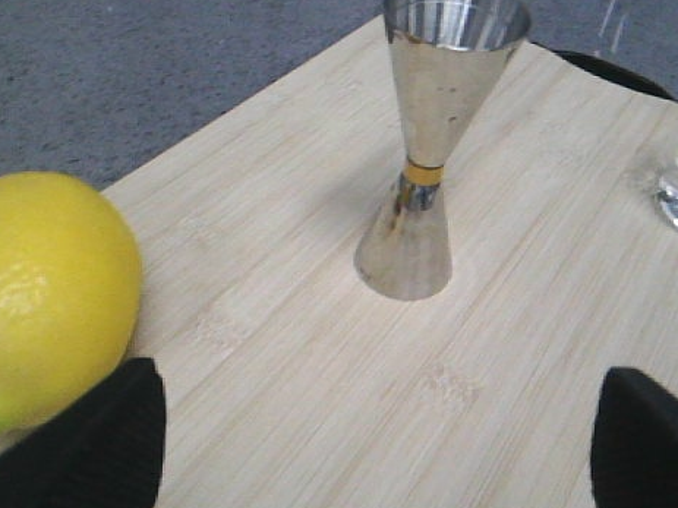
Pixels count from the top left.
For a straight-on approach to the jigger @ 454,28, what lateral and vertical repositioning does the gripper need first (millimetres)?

25 millimetres right, 43 millimetres up

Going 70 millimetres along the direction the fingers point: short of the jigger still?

yes

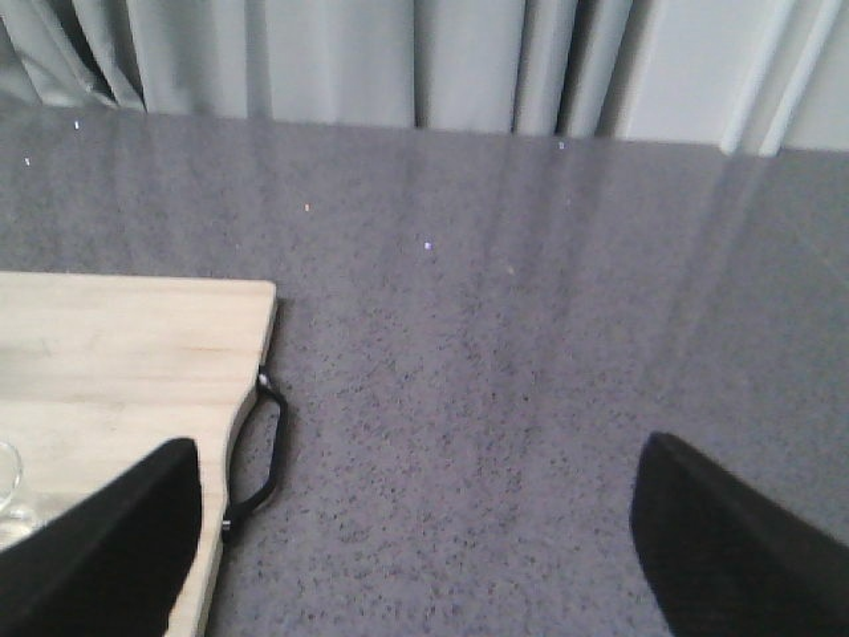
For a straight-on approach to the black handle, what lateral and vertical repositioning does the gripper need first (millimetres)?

91 millimetres left, 134 millimetres down

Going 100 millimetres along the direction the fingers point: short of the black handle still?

yes

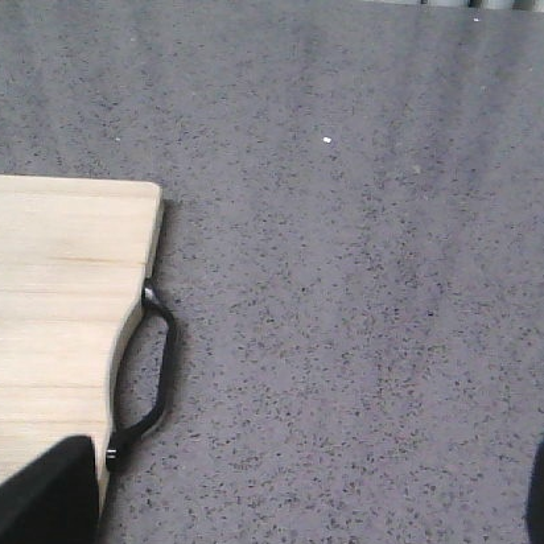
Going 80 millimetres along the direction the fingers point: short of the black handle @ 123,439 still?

yes

